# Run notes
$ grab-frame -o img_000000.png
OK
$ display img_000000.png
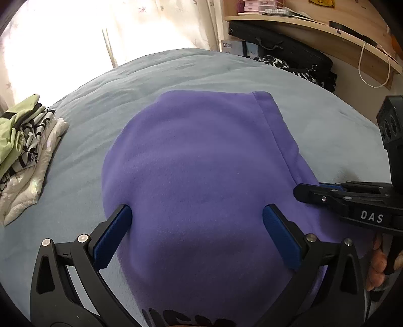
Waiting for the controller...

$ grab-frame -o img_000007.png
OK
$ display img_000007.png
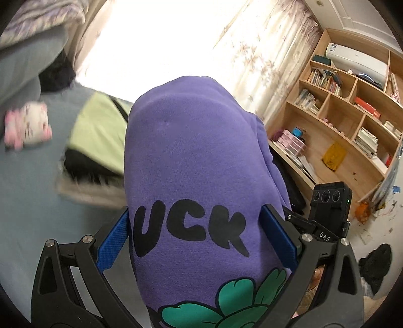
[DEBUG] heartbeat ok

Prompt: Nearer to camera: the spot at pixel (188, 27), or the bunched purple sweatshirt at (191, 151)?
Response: the bunched purple sweatshirt at (191, 151)

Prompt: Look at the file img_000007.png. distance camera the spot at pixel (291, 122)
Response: about 175.3 centimetres

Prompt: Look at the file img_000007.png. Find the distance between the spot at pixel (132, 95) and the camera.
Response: about 132.6 centimetres

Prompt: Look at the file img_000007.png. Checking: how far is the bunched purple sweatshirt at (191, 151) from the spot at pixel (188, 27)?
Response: about 156.2 centimetres

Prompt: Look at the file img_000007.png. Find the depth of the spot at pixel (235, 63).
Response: about 138.6 centimetres

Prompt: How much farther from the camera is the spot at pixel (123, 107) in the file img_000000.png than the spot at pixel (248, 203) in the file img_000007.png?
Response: 28.6 centimetres

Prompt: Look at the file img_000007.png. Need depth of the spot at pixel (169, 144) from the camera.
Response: about 11.0 centimetres

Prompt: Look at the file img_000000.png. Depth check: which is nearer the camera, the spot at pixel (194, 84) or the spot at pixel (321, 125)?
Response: the spot at pixel (321, 125)

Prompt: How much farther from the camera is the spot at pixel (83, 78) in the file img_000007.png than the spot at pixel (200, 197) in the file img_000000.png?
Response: 89.5 centimetres

